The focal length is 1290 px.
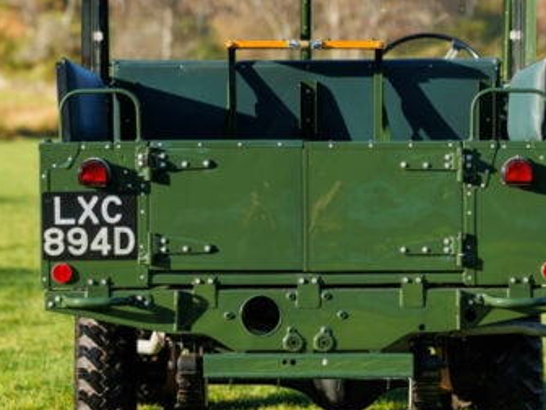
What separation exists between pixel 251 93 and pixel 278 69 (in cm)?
22

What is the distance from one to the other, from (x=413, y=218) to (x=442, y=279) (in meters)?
0.31

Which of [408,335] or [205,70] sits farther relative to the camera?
[205,70]

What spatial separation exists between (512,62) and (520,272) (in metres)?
1.93

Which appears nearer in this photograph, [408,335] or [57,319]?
[408,335]

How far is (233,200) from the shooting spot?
594cm

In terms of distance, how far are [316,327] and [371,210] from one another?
0.59 meters

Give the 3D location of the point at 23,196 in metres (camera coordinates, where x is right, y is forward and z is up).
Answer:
(-5.24, 27.33, 0.19)

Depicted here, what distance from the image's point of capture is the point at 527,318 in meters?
6.00

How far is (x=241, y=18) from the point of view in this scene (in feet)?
49.4

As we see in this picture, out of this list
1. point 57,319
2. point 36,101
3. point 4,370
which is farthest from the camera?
point 36,101

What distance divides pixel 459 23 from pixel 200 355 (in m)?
3.63

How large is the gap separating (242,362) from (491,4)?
322cm

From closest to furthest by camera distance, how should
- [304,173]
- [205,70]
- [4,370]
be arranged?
[304,173] → [205,70] → [4,370]

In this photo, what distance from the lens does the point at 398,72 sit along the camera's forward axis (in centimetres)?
768

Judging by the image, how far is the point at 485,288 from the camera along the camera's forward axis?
235 inches

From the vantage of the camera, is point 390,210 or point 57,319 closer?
point 390,210

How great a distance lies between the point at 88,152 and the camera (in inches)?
232

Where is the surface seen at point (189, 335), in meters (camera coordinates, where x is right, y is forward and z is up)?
(-0.39, 6.12, -0.61)

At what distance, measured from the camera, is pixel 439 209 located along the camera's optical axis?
5.91 m

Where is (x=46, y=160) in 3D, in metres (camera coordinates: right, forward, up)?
(-1.02, 5.84, 0.20)

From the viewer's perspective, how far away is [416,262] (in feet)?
19.5

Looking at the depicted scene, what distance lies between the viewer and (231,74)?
7.57 m
